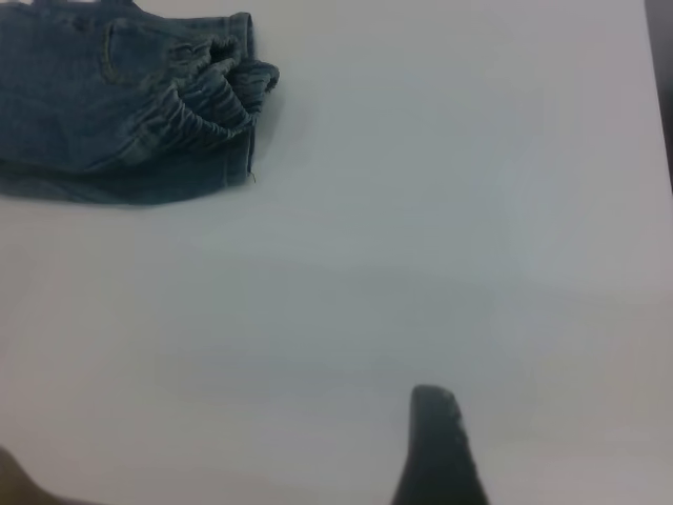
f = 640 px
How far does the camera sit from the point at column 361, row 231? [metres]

0.501 metres

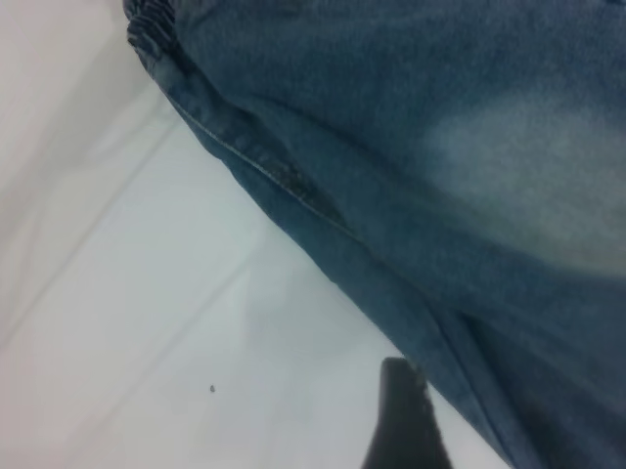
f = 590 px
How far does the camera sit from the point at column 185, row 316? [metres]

0.363 metres

